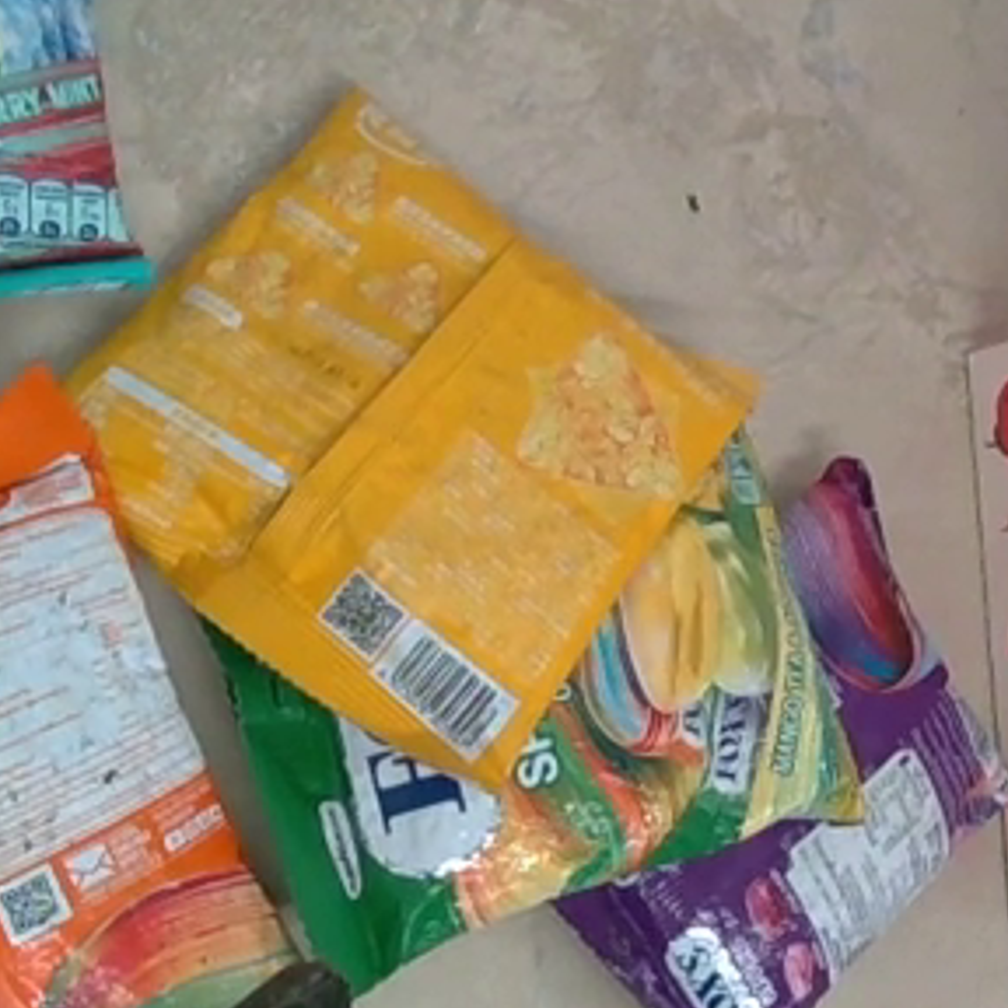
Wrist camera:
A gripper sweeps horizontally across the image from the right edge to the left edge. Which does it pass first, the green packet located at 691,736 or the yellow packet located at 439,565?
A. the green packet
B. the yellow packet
A.
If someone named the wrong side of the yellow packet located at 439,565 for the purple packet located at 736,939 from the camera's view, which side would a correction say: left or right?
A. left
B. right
B.
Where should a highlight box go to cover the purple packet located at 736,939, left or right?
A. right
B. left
A.
